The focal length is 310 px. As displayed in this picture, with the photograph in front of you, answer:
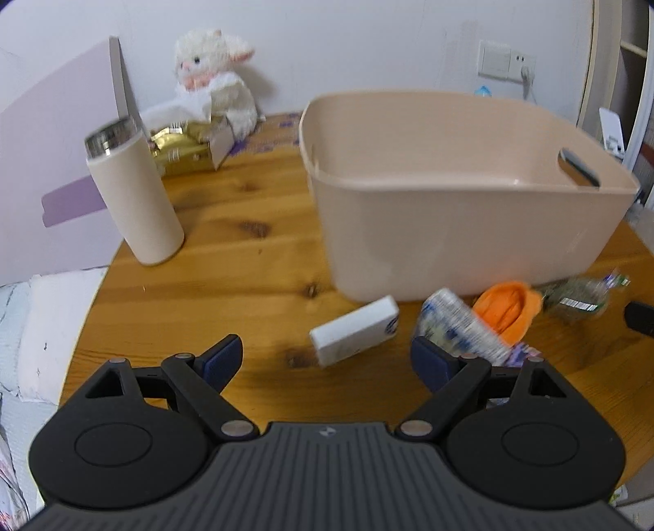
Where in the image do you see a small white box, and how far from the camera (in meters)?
[354,330], 0.189 meters

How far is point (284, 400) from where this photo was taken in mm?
190

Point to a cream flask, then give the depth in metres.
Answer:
[133,196], 0.235 metres

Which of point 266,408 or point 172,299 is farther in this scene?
point 172,299

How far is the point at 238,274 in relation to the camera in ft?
0.898

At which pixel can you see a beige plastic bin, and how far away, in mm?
(458,229), 164 mm

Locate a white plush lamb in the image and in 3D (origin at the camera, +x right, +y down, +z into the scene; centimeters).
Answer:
(213, 78), at (-19.6, -31.9, 42.1)

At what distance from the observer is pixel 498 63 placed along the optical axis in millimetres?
509

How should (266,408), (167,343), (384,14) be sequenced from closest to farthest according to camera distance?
1. (266,408)
2. (167,343)
3. (384,14)

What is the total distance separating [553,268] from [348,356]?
7.27 inches

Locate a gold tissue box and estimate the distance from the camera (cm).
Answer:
(184,149), 40.4 cm

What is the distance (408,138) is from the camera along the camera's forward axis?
318 mm

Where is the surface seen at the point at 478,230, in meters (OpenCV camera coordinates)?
(0.088, -0.020, 0.164)

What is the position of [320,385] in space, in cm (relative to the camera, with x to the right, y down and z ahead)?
(-0.5, 8.2, 19.6)

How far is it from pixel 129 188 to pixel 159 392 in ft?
0.721

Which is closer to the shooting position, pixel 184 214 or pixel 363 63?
pixel 184 214

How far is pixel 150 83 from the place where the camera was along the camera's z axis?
48.5 centimetres

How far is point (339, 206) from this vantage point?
162 millimetres

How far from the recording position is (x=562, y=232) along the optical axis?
0.550 ft

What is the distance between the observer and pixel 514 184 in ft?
1.115

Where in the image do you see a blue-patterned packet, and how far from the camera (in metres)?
(462, 327), 0.168 metres

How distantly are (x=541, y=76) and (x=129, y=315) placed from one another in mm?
949

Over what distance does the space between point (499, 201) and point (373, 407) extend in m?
0.147
